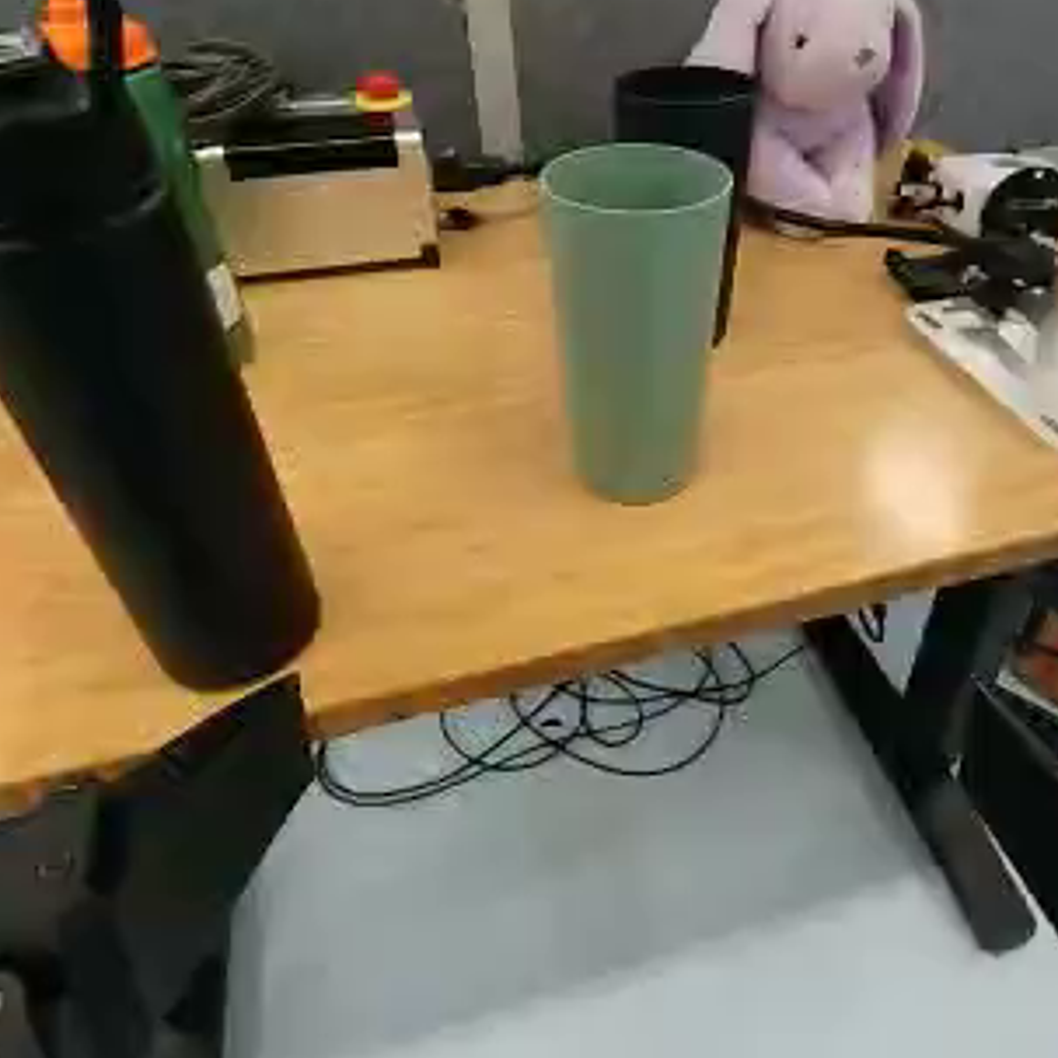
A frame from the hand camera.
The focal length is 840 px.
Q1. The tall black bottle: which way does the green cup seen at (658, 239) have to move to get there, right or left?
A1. left

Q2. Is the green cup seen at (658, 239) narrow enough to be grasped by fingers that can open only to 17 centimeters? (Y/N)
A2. Y.

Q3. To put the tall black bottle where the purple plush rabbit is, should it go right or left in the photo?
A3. right

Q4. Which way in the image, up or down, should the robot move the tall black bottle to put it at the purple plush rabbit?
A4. up

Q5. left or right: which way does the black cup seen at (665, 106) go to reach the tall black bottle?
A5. left

